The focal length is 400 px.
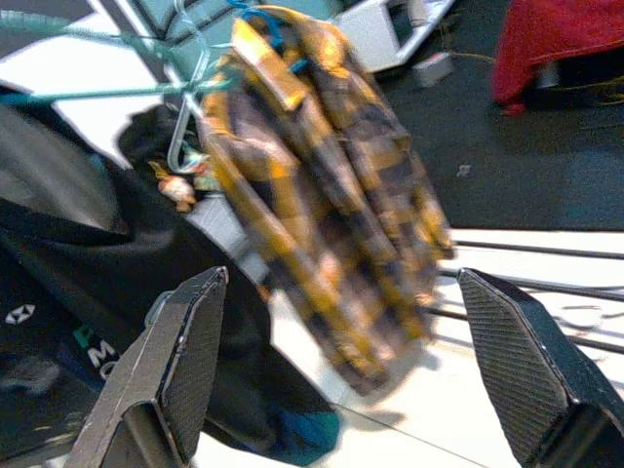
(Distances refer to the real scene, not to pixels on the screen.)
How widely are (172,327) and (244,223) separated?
19.80 inches

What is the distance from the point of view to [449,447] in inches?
31.94

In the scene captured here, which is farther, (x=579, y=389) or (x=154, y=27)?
(x=154, y=27)

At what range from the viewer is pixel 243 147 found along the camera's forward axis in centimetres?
55.1

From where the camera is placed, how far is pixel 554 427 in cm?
7.3

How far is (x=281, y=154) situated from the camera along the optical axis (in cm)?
57.8

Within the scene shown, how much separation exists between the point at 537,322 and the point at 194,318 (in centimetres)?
7.4

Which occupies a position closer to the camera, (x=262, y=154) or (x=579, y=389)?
(x=579, y=389)

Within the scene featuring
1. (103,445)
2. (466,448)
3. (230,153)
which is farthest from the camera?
(466,448)

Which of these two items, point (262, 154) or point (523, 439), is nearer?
point (523, 439)

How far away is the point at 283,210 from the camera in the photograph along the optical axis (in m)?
0.589

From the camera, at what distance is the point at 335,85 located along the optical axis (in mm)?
650

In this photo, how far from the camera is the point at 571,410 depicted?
0.226 feet

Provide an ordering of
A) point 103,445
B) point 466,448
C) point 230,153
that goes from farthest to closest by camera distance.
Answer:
1. point 466,448
2. point 230,153
3. point 103,445

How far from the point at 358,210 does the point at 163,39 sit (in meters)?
0.452

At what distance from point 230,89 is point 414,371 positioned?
74.9 cm

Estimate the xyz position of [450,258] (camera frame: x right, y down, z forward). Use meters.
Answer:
(0.346, 0.072, 0.992)

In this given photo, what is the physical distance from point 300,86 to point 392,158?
270mm

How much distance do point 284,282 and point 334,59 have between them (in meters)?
0.374

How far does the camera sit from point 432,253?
0.935m

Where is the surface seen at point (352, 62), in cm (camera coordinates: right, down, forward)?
(7.0, -29.6, 69.9)

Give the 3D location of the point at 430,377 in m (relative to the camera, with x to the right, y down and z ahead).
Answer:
(0.272, 0.343, 0.916)

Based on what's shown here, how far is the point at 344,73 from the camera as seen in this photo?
663 mm
